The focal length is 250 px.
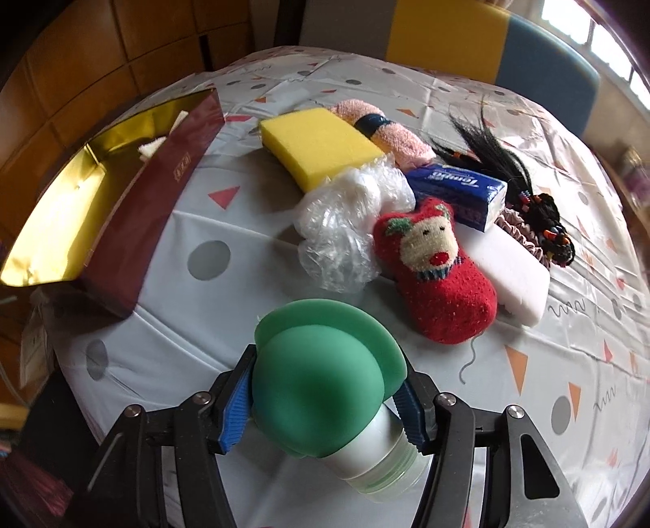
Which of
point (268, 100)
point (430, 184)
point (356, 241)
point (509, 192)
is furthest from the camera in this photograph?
point (268, 100)

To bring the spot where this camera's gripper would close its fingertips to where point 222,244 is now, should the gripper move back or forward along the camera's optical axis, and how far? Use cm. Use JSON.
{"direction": "forward", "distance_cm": 3.4}

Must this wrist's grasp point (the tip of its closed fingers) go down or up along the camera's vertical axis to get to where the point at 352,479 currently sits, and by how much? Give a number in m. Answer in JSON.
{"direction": "down", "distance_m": 0.048}

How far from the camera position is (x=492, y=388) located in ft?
0.40

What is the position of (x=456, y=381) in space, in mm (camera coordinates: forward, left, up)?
(125, -79, -58)

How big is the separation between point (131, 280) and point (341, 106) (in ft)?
0.81

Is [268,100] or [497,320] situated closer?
[497,320]

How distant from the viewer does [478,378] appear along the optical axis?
125 mm

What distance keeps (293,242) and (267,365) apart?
0.09 meters

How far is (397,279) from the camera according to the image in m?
0.14

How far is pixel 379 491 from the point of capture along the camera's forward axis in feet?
0.28

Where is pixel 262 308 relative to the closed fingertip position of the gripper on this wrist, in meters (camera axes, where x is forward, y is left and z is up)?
(0.014, 0.037, 0.022)

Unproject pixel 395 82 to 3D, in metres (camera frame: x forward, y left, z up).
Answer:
(0.365, -0.146, 0.404)

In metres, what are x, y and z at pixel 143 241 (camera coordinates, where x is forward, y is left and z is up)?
(0.143, 0.128, 0.030)

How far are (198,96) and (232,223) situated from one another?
22.1cm

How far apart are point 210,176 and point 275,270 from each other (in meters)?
0.13

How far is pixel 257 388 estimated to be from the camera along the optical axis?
0.09 m

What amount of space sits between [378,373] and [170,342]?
121mm

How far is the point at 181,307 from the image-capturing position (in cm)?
14.0

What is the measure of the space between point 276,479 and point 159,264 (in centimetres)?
16.0

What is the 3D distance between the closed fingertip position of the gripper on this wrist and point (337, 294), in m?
0.04

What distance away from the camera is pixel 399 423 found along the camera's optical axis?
3.43 inches

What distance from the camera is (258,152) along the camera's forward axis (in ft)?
0.70

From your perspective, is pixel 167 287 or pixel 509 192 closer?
pixel 167 287

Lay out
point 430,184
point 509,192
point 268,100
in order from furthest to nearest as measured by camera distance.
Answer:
point 268,100, point 509,192, point 430,184

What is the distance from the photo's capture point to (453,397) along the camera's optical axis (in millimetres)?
74

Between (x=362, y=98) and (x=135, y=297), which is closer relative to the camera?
(x=135, y=297)
